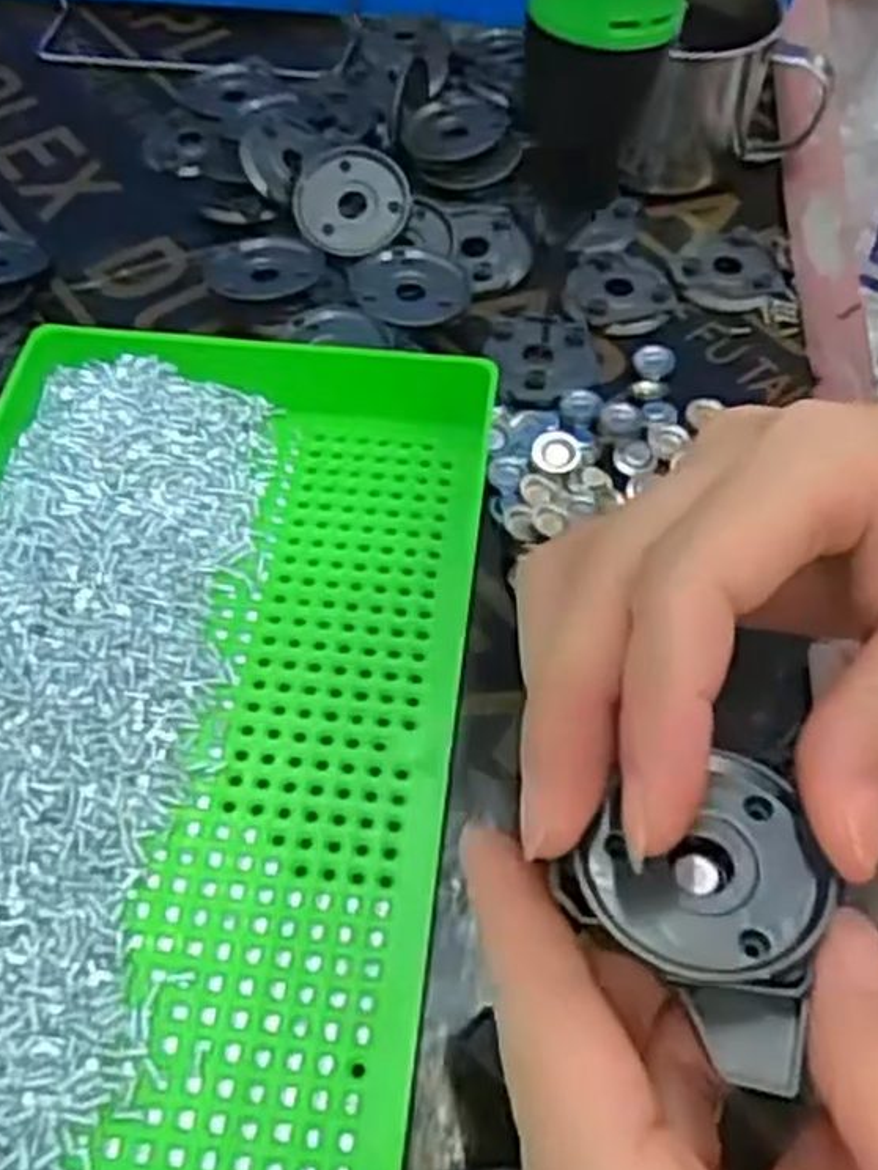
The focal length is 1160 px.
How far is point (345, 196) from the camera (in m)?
0.439
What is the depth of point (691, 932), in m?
0.190
